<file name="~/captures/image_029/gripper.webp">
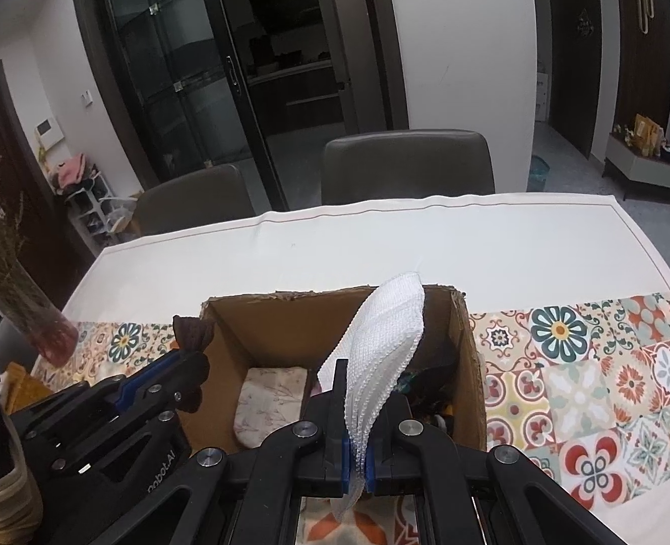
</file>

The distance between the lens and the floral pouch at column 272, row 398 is 31.9 cm.
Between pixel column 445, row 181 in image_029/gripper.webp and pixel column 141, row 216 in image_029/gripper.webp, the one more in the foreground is pixel column 445, row 181 in image_029/gripper.webp.
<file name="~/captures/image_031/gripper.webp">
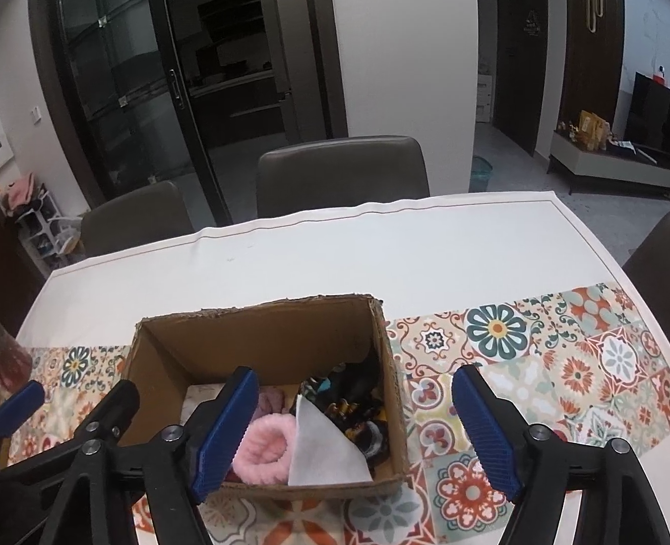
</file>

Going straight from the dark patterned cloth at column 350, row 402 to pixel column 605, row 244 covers 211.3 cm.
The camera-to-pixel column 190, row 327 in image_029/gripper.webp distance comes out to 16.8 cm.
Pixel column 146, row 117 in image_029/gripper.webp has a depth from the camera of 142.4 cm.
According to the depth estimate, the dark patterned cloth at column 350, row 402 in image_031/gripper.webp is 27.2 cm from the camera.
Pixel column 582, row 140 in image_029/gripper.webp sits 203.7 cm from the camera.
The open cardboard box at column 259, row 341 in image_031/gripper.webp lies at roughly 29.1 cm from the camera.
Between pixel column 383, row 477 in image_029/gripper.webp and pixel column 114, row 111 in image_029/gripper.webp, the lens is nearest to pixel column 383, row 477 in image_029/gripper.webp.
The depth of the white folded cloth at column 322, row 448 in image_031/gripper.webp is 22.5 cm.
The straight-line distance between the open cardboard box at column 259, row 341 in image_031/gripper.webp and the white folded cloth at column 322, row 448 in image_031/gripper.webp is 11.8 cm.
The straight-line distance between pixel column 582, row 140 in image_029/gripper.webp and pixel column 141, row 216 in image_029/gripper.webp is 331.2 cm.
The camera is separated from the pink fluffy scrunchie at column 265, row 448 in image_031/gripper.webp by 26.7 cm.
